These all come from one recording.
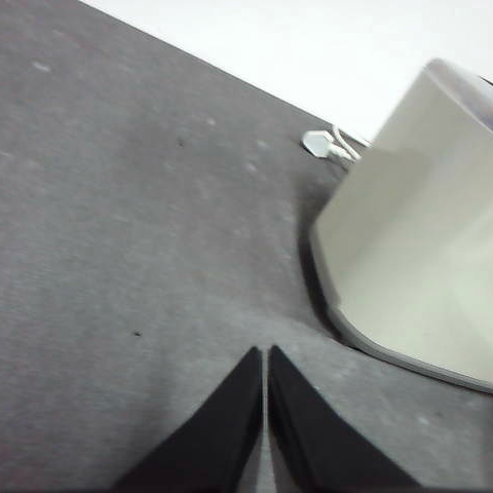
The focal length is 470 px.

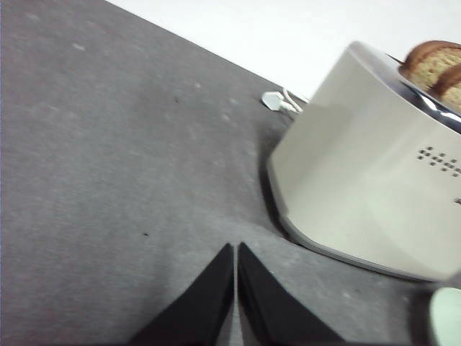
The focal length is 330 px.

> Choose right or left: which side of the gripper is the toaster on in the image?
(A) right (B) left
A
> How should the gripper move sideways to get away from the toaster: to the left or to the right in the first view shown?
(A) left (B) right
A
